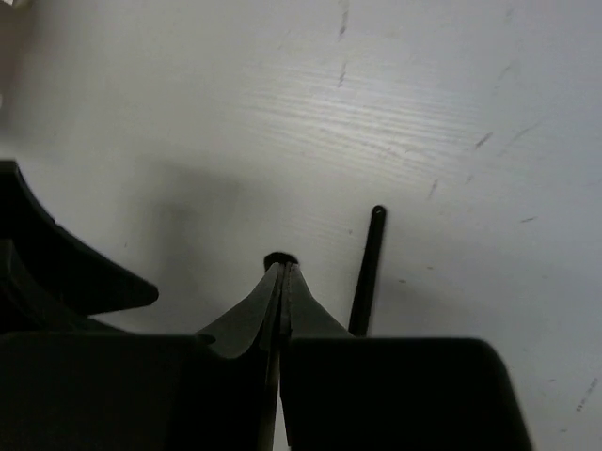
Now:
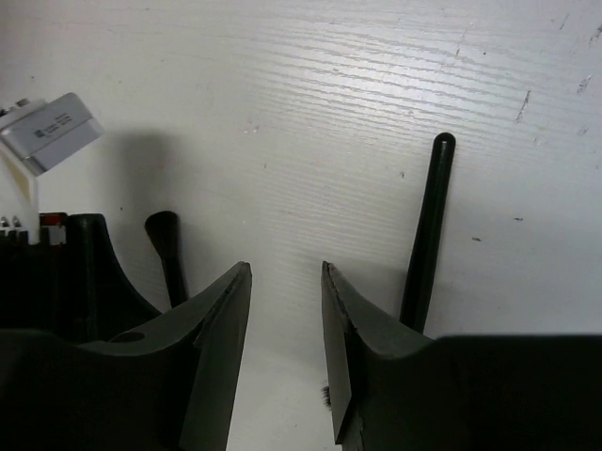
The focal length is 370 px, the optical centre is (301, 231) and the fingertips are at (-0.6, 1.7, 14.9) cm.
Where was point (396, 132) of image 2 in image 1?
[346, 201]
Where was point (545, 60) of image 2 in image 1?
[446, 160]
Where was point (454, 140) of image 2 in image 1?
[385, 209]
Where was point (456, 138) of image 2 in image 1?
[387, 207]
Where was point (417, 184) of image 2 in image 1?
[360, 239]
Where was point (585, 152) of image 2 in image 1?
[471, 223]
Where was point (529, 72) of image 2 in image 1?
[436, 167]
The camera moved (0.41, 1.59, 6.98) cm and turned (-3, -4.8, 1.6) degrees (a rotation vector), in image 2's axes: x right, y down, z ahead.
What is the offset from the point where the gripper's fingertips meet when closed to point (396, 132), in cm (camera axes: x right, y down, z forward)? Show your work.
Same point in image 1: (346, 201)
Lens distortion: small
Without the rotation = (346, 201) rotated by (3, 4.8, -1.6) degrees = (377, 179)
Parallax in y = 179 - 132 = 47 px
Pixels from centre = 179 - 231 = -52 px
Depth = (focal length × move down - pixels from centre × move ahead) / parallax = (370 × 1.59 - (-52) × 6.98) / 47 = (588.3 - (-362.96)) / 47 = 951.26 / 47 = 20.2 cm
Right of the camera = (x - centre x) × depth / focal length = (396 - 301) × 20.2 / 370 = 5.2 cm
Down from the camera = (y - centre y) × depth / focal length = (132 - 231) × 20.2 / 370 = -5.4 cm
From the fingertips = (right, down, depth) - fingertips = (5.2, -5.4, 20.2) - (-0.6, 1.7, 14.9) = (5.8, -7.1, 5.3) cm
If I closed now, would that point be between the fingertips? no
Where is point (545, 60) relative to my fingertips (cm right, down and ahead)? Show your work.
Same point in image 1: (446, 160)
Lens distortion: small
Without the rotation = (446, 160) rotated by (3, 4.8, -1.6) degrees = (483, 132)
Parallax in y = 132 - 60 = 72 px
Pixels from centre = 132 - 231 = -99 px
Depth = (focal length × move down - pixels from centre × move ahead) / parallax = (370 × 1.59 - (-99) × 6.98) / 72 = (588.3 - (-691.02)) / 72 = 1279.32 / 72 = 17.8 cm
Right of the camera ≈ 11.9 cm
Down from the camera ≈ -8.3 cm
From the fingertips = (right, down, depth) - fingertips = (11.9, -8.3, 17.8) - (-0.6, 1.7, 14.9) = (12.5, -10.0, 2.9) cm
If I closed now, would that point be between the fingertips? no
